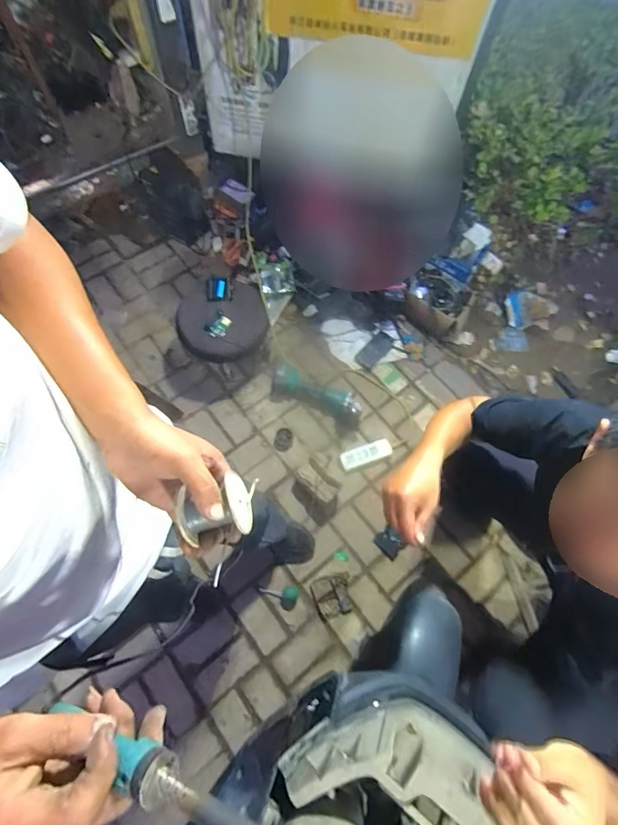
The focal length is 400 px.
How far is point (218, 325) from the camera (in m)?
1.342
